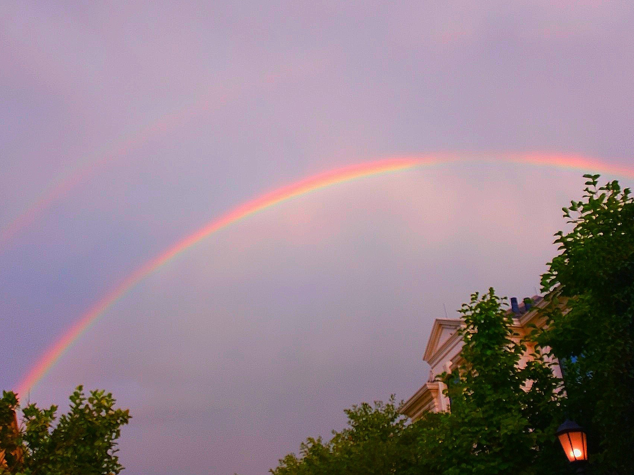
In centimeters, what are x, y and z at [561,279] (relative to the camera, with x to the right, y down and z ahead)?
(576, 100, 1594)

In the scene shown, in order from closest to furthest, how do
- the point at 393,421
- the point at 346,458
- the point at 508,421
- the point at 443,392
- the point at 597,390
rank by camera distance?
the point at 597,390 < the point at 508,421 < the point at 443,392 < the point at 346,458 < the point at 393,421

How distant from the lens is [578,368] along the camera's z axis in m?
16.7

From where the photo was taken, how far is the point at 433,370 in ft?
119

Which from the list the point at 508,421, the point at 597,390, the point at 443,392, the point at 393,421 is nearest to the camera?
the point at 597,390

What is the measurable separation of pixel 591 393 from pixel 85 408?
12.5m

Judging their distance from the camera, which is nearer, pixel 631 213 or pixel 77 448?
pixel 631 213

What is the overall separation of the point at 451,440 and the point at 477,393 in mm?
1454

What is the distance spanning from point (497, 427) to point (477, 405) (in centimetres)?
79

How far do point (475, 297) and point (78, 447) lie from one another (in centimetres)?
1144

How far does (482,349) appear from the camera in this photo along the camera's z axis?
1864 centimetres

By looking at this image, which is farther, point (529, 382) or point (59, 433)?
point (529, 382)

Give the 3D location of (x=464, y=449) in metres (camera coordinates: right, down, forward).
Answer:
(3.80, 5.47, 17.39)

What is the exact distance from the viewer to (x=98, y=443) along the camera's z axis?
56.4 feet

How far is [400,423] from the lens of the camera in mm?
30090

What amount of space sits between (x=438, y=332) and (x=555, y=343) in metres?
19.1

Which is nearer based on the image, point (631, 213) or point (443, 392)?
point (631, 213)

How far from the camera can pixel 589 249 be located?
1413 cm

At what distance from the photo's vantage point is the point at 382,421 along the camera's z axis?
30676 millimetres

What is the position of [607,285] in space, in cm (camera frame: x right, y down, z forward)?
(555, 92, 1294)

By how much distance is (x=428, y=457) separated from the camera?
20056 mm

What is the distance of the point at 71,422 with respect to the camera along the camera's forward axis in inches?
690

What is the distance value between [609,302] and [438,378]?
23.8ft
